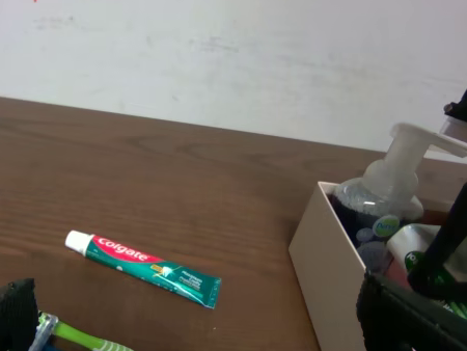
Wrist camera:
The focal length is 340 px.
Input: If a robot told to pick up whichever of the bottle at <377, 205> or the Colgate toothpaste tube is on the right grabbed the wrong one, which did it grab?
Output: the Colgate toothpaste tube
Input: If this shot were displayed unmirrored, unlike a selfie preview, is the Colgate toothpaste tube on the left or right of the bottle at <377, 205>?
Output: left
